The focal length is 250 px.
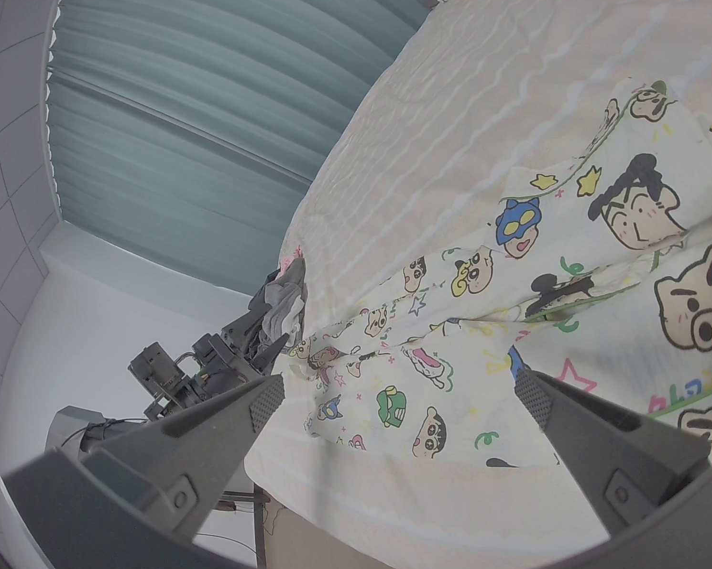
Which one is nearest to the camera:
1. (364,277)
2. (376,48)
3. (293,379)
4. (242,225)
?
(364,277)

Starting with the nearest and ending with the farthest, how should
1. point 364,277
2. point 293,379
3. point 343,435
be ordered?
point 343,435 → point 364,277 → point 293,379

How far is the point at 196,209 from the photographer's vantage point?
1781mm

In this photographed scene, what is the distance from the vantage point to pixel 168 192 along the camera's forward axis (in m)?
1.64

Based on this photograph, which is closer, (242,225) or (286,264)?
(286,264)

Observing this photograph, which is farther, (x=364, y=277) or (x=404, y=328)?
(x=364, y=277)

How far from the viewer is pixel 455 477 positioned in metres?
0.17

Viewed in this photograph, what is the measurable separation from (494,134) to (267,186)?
1.72 metres

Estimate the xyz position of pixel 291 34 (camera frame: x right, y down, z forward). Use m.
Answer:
(-0.400, -1.286, 0.905)

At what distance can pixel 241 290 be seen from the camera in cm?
262.3

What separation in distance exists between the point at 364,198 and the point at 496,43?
1.310 feet

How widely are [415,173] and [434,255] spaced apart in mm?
180

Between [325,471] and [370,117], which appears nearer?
[325,471]

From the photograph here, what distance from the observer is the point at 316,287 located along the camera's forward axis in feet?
2.06

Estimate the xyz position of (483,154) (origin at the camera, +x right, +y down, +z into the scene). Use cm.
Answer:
(14.3, -14.7, 23.3)

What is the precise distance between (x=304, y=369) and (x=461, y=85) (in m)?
0.55

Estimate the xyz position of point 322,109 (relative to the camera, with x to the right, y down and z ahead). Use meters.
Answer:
(-0.233, -1.024, 1.260)

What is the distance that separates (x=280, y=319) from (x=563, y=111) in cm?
68.7

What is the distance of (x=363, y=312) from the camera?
367mm

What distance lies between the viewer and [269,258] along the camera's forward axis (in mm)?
2251

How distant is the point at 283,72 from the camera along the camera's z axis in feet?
3.52

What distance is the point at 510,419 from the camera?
14.3 centimetres

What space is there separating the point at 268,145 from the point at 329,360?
154.8cm
